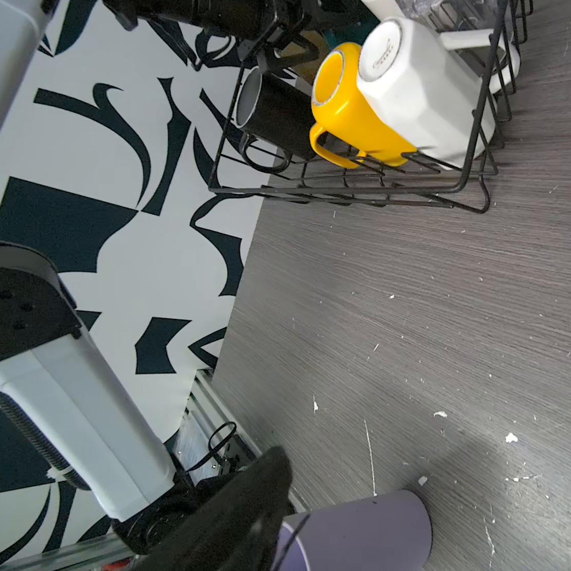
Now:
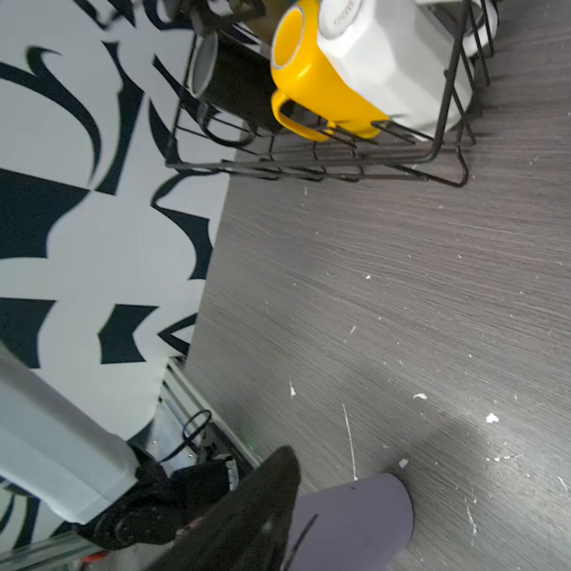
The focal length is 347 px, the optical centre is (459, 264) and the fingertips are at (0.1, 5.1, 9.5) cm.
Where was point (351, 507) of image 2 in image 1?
[370, 522]
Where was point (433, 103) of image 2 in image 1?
[460, 138]
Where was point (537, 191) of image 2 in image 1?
[557, 218]
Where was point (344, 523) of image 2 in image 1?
[363, 538]
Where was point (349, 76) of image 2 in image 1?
[384, 113]
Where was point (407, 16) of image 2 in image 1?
[438, 61]
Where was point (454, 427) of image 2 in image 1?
[473, 446]
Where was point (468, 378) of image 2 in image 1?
[488, 397]
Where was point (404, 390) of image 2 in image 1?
[424, 408]
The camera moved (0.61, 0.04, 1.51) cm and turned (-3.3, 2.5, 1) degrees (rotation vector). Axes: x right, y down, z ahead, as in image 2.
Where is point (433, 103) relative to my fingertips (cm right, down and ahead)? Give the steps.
Match in image 1: (460, 138)
Lens distortion: small, but non-square pixels can throw off triangulation
Estimated depth ~ 27.1 cm
Right of the camera ~ -2.0 cm
Down from the camera ~ -11.7 cm
Offset = (right, down, depth) - fingertips = (-2.0, -11.7, 27.1) - (0.1, 5.1, 9.5) = (-2.1, -16.8, 17.6) cm
Between the fingers? no
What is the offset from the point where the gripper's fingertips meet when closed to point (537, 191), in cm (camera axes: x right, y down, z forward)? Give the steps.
Match in image 1: (557, 218)
Lens distortion: small
Without the rotation = (557, 218) rotated by (3.3, -2.5, -1) degrees = (541, 197)
Disparity in y = 197 - 191 = 6 px, too small to triangulate
Estimated depth ~ 28.7 cm
Right of the camera ~ 6.5 cm
Down from the camera ~ -5.6 cm
Offset = (right, down, depth) - fingertips = (6.5, -5.6, 28.7) - (0.1, 5.1, 9.5) = (6.4, -10.7, 19.2) cm
Between the fingers? no
